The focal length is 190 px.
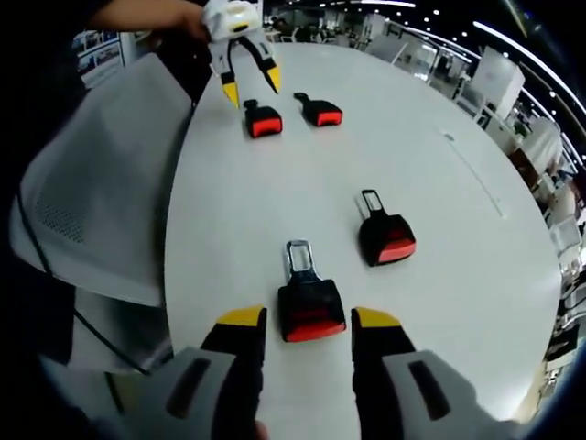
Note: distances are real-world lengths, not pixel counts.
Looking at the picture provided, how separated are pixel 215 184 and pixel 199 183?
0.080 feet

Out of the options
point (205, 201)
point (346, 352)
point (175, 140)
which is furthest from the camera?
point (175, 140)

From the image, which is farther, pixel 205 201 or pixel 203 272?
pixel 205 201

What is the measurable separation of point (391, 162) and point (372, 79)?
0.54 m

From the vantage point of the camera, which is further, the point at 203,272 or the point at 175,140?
the point at 175,140

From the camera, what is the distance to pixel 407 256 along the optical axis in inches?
6.75

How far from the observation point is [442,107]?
520mm

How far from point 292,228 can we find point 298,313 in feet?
0.29

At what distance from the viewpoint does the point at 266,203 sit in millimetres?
207

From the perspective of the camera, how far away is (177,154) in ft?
0.91

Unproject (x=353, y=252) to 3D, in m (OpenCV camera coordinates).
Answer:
(0.053, 0.028, 0.183)

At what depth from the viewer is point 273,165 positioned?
0.780 feet

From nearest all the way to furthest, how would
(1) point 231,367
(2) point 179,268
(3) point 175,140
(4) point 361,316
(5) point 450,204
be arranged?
(1) point 231,367, (4) point 361,316, (2) point 179,268, (5) point 450,204, (3) point 175,140

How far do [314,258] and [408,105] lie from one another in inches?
21.61

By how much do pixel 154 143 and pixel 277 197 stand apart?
0.741 feet

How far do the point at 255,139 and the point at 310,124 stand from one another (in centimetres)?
10.1

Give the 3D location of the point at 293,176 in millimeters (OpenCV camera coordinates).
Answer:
(-7, -58, 229)

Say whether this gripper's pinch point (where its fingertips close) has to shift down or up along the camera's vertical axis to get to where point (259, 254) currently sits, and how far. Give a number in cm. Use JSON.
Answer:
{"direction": "up", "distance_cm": 3.4}

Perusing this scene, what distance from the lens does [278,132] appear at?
0.27 m

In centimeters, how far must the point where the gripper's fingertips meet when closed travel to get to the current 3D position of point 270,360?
5.7

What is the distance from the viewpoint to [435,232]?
7.93 inches

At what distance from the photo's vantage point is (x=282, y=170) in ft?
0.76

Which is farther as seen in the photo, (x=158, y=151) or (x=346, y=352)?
(x=158, y=151)

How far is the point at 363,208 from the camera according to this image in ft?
0.69

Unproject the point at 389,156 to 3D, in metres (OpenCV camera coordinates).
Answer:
(0.142, -0.107, 0.269)

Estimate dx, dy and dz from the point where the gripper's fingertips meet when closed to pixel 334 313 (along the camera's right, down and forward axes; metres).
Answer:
(0.022, 0.004, 0.005)

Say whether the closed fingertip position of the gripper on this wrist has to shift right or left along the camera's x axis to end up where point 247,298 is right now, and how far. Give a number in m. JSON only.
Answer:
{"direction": "left", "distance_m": 0.049}
